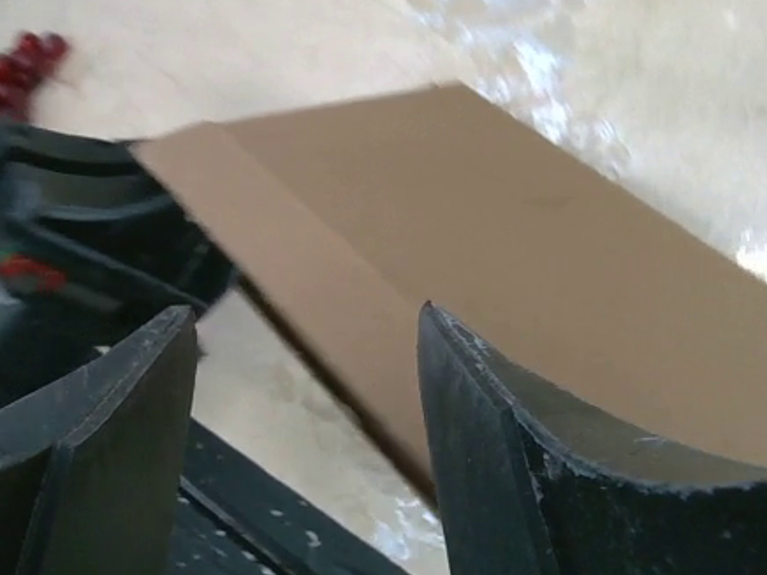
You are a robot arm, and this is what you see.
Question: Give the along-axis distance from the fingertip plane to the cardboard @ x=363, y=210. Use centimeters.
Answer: 6.4 cm

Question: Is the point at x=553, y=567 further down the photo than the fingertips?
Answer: Yes

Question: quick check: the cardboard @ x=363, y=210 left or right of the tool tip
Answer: Right

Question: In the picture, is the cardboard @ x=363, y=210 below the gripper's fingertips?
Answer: No

